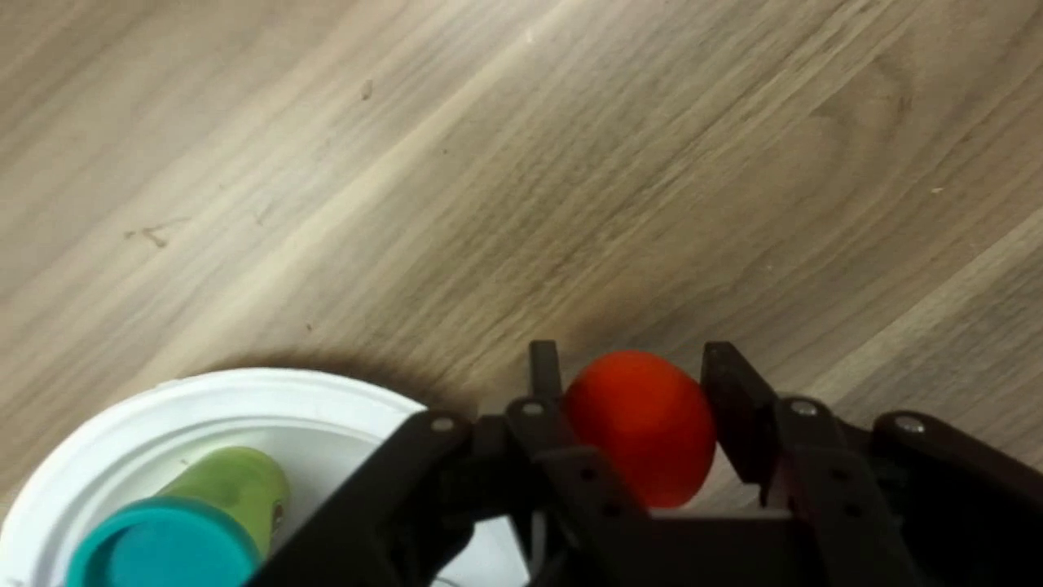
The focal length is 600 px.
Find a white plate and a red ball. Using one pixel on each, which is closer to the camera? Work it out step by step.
White plate: pixel (310, 417), depth ~ 20.8 cm
Red ball: pixel (635, 404), depth ~ 14.7 cm
Compare the depths: 14.7 < 20.8
Closer: red ball
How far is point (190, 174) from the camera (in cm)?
20.0
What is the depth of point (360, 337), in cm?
21.1
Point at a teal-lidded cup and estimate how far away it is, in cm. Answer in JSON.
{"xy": [190, 536], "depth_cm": 16.5}
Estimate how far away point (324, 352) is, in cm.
21.2
